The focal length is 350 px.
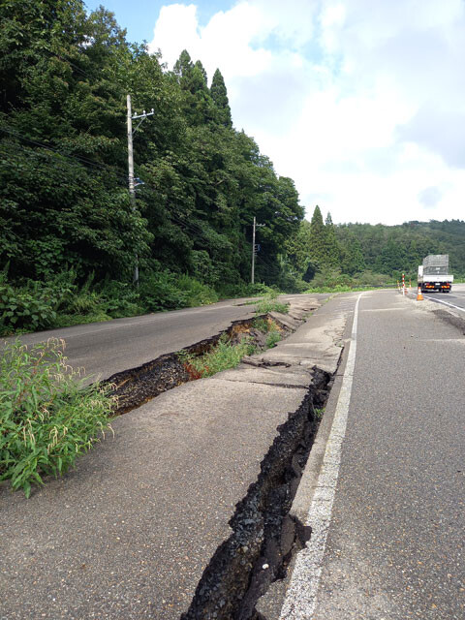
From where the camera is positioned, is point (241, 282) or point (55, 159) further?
point (241, 282)

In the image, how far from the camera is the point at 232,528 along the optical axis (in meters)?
1.87

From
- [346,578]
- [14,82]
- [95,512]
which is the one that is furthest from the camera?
[14,82]

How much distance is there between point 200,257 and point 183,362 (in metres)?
18.1

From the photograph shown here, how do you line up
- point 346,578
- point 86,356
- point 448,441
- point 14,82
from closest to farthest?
point 346,578
point 448,441
point 86,356
point 14,82

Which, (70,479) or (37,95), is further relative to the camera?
(37,95)

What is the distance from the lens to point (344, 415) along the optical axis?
3.44m

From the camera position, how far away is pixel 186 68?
121 feet

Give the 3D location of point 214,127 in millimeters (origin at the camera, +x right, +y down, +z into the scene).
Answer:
(-1684, -17154, 32688)

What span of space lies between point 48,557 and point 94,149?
15504mm

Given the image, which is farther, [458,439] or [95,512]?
[458,439]

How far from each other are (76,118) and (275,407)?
15.7 metres

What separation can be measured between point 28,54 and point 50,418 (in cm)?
1677

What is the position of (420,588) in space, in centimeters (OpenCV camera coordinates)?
(81, 120, 149)

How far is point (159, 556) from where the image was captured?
65.0 inches

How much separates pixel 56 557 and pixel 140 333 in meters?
6.11

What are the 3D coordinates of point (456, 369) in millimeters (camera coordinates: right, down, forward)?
(3099, 823, 4809)

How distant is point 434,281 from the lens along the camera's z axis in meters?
22.9

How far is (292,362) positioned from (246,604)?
4114mm

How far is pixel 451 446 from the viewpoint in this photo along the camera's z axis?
2730mm

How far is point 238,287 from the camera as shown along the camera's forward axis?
2909cm

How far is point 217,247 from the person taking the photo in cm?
2505

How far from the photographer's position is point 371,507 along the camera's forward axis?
204 cm
